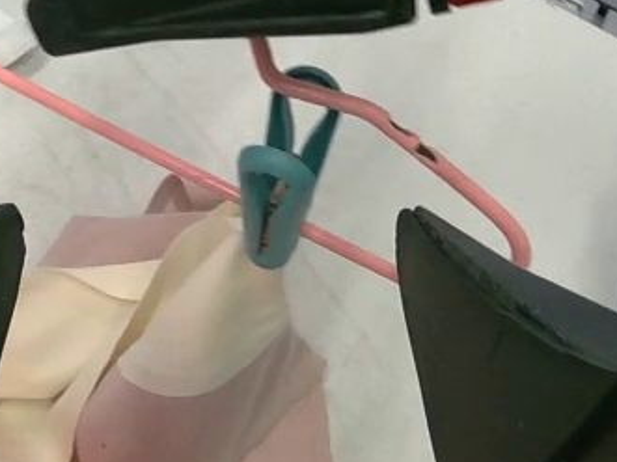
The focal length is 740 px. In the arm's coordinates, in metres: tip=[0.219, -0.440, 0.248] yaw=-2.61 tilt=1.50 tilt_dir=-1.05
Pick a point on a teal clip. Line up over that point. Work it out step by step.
Teal clip: at (280, 179)
Where the gripper would land: (157, 442)
Offset right in the picture ≈ 0.017 m
Offset up in the picture ≈ 0.017 m
Picture right, in the arm's axes = (cos(yaw), sin(yaw)) = (cos(-2.61), sin(-2.61)) = (-0.862, -0.507)
Picture up, in the arm's axes = (-sin(yaw), cos(yaw)) = (0.507, -0.862)
Move = offset right × picture right + offset up × picture up = 0.017 × (-0.862, -0.507) + 0.017 × (0.507, -0.862) = (-0.006, -0.023) m
New position = tip + move = (0.219, -0.440) + (-0.006, -0.023) = (0.213, -0.463) m
Distance to move = √((-0.006)² + (-0.023)²) = 0.024 m
Lined up before moving (within 0.02 m)? 0.024 ≥ 0.02, so no
